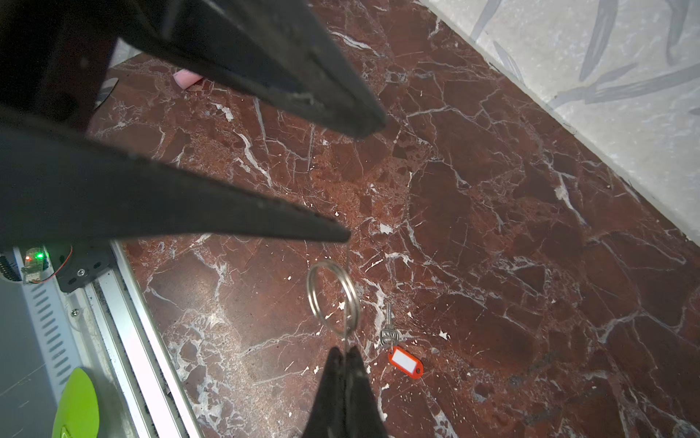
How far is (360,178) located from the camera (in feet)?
1.328

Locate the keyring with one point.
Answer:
(333, 296)

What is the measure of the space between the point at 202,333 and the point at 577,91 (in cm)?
70.2

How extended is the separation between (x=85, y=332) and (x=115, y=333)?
39mm

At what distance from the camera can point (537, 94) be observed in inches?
18.86

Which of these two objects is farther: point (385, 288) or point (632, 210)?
point (632, 210)

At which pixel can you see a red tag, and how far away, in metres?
(405, 362), 0.322 metres

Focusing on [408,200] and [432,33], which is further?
[432,33]

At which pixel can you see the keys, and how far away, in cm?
(390, 336), 33.3 cm

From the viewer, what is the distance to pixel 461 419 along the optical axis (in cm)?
30.7

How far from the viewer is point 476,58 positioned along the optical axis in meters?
0.485

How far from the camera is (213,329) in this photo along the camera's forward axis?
336 millimetres

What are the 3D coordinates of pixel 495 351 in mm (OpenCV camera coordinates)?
(207, 164, 330)

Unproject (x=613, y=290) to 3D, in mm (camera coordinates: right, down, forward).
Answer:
(392, 93, 354)

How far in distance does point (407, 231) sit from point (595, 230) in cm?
29.2

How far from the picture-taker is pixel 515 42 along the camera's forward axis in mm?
465

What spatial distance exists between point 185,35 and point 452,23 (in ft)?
2.050

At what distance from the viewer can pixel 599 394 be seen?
31.6 cm

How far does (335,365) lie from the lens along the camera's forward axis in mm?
82

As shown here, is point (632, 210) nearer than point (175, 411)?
No
